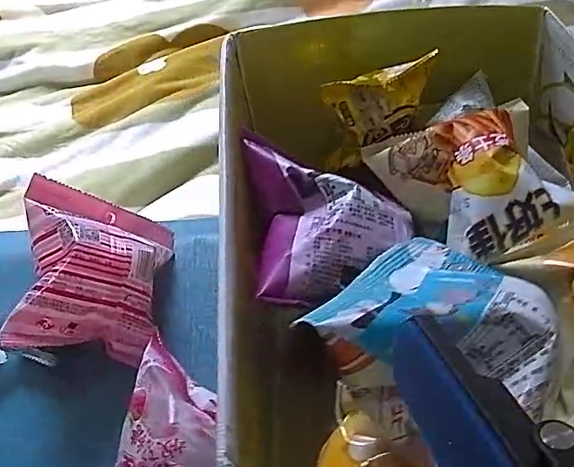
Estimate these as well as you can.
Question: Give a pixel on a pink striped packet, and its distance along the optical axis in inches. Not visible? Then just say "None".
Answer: [83, 274], 11.8 inches

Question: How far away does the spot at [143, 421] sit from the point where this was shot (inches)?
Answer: Approx. 11.1 inches

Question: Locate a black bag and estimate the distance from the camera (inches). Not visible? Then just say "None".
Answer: None

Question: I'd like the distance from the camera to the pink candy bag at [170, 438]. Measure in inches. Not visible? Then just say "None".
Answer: Approx. 10.5 inches

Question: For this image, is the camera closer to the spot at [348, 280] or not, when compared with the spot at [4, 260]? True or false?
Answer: True

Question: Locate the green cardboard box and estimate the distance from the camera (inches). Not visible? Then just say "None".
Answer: [229, 257], 9.4 inches

